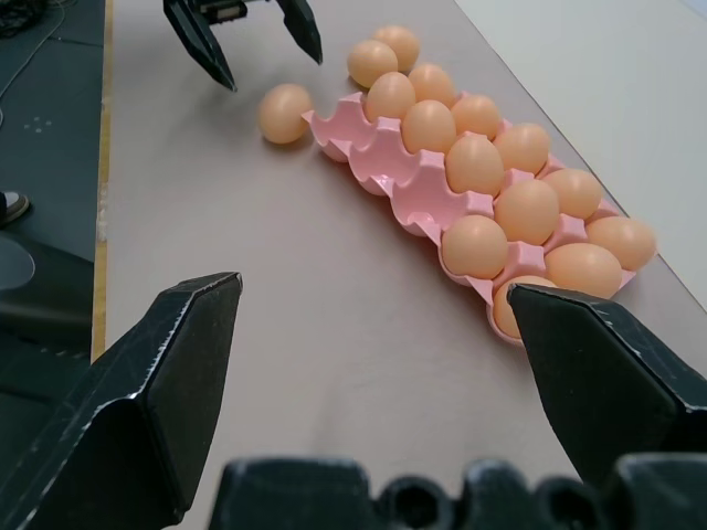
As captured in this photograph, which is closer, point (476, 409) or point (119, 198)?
point (476, 409)

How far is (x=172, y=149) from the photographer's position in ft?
1.05

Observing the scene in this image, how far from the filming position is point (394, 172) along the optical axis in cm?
31.2

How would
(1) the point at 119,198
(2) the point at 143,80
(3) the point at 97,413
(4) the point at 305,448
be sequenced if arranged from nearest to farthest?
1. (3) the point at 97,413
2. (4) the point at 305,448
3. (1) the point at 119,198
4. (2) the point at 143,80

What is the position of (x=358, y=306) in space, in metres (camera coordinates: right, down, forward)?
(0.005, 0.026, 0.260)

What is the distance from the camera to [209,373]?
3.06 inches

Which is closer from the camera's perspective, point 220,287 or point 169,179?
point 220,287

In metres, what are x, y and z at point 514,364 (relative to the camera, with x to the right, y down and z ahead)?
(0.095, 0.059, 0.251)

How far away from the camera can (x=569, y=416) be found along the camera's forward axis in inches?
3.12

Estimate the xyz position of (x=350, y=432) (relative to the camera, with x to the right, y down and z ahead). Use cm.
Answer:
(0.1, 8.4, 21.6)

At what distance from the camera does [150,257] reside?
10.30 inches

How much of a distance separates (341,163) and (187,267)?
140 millimetres

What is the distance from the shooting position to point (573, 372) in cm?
7.7

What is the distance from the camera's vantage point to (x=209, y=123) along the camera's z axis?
1.118 ft

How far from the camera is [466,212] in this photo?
0.899 feet

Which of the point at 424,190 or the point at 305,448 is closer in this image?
the point at 305,448

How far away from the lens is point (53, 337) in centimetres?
42.7

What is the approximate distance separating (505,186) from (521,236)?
0.04m

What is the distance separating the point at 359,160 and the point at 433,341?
0.14 metres

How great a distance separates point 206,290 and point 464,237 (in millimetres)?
194

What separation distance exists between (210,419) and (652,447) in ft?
0.23

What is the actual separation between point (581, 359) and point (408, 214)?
22.0cm

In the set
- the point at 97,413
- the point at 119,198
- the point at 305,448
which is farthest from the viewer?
the point at 119,198
